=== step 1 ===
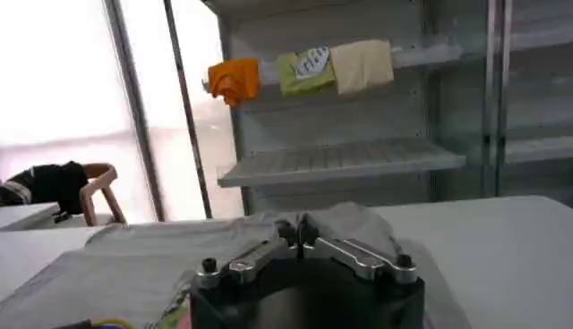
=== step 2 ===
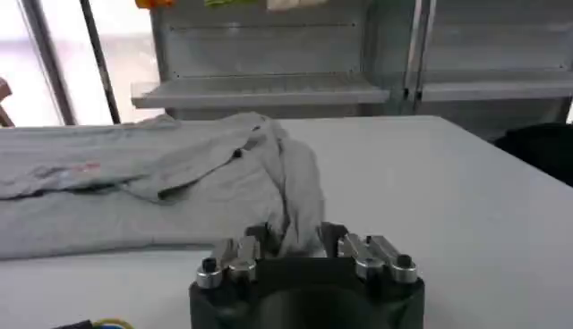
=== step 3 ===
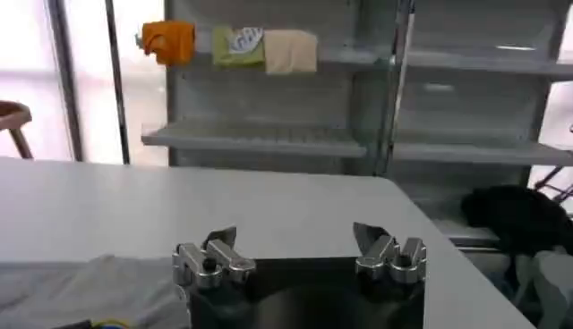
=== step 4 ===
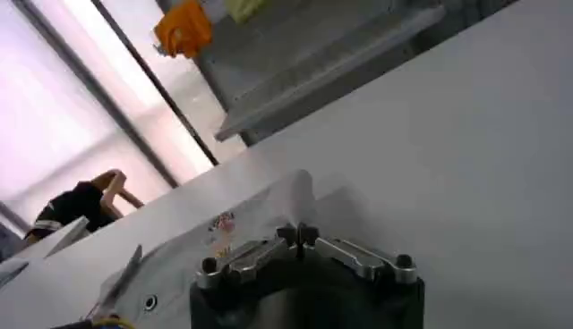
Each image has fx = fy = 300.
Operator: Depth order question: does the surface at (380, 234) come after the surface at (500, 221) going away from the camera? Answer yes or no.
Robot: Yes
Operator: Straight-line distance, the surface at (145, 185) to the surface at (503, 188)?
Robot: 2.15 meters
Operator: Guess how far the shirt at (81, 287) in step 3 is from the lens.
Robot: 0.30 meters
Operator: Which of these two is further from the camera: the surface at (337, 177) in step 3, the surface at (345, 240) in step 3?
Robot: The surface at (337, 177) in step 3
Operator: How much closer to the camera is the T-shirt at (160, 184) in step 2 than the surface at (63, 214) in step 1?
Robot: 1.42 meters
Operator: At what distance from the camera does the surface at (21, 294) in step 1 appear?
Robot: 0.42 meters
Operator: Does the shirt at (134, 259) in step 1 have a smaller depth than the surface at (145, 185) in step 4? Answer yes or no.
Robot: Yes
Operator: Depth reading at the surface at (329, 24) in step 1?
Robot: 1.35 meters
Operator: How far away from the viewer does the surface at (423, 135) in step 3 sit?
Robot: 1.51 meters
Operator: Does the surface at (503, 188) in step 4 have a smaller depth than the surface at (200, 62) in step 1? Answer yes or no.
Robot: Yes
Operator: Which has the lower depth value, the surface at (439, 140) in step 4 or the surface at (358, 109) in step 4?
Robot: The surface at (439, 140) in step 4
